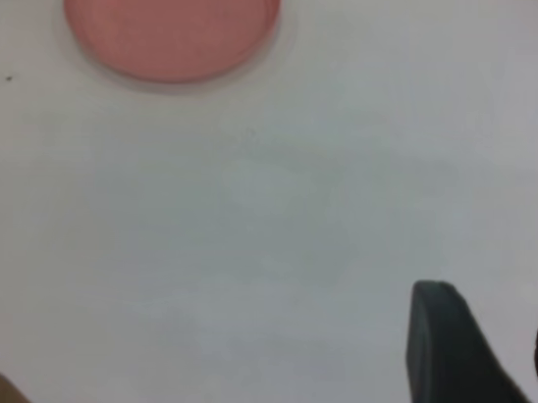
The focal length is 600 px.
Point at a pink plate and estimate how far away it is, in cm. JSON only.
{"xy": [167, 9], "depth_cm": 57.7}
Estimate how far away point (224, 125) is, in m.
0.51
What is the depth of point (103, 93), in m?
0.53
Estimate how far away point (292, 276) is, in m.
0.45
